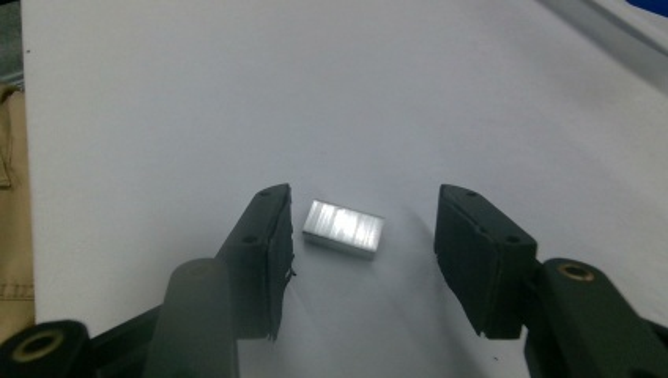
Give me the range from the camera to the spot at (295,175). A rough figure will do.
Around 13 cm.
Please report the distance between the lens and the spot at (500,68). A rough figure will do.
Roughly 15 cm from the viewpoint.
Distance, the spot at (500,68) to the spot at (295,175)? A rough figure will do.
I'd say 11 cm.
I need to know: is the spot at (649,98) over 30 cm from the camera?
No
